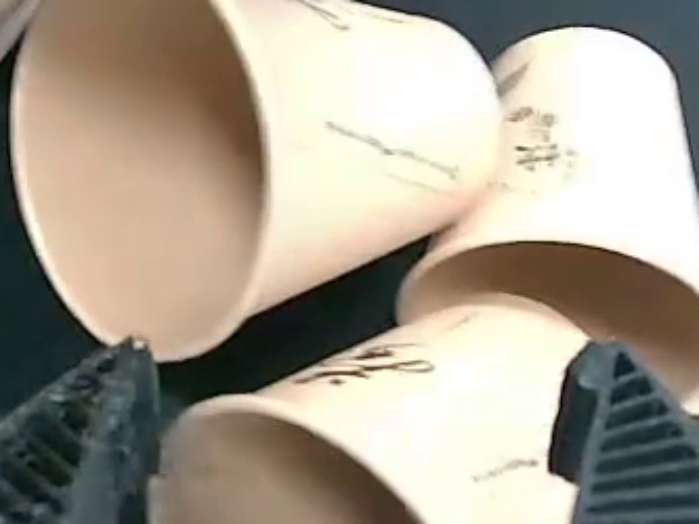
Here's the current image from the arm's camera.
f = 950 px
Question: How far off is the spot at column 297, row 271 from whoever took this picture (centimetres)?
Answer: 16.8 cm

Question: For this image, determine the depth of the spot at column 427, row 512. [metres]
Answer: 0.146 m

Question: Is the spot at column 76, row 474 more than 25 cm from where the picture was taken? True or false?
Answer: false

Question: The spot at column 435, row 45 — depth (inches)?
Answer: 8.0 in

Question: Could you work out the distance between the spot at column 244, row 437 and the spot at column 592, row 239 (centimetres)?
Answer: 8.2 cm

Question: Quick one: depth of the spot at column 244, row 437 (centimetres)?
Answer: 18.2 cm

